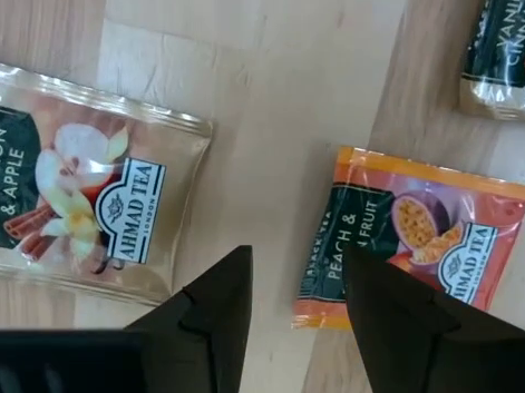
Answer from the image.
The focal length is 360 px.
[request] If the photo were cut along a vertical line running between the pale sachet at (x=70, y=196) and the orange sachet at (x=421, y=234), which piece would hold the pale sachet at (x=70, y=196), the right or left one?
A. right
B. left
[reply] B.
[request] Suppose a coordinate system puts the pale sachet at (x=70, y=196) at a lower x than the orange sachet at (x=421, y=234). Toward which image side, left or right, does x increase?
A. left
B. right
[reply] B.
